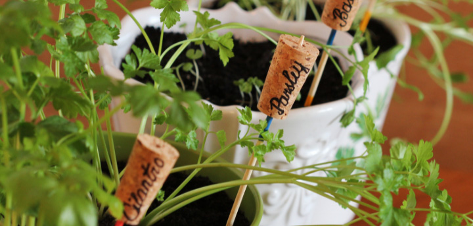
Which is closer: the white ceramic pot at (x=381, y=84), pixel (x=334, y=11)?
pixel (x=334, y=11)

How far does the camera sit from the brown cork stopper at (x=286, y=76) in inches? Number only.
13

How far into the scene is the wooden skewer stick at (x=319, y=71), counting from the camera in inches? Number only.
16

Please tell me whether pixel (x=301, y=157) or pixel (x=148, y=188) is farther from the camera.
pixel (x=301, y=157)

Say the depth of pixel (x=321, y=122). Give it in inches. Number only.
16

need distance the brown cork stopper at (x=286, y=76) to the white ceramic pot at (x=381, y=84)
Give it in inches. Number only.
6

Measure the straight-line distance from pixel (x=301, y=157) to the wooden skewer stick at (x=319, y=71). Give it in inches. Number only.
2

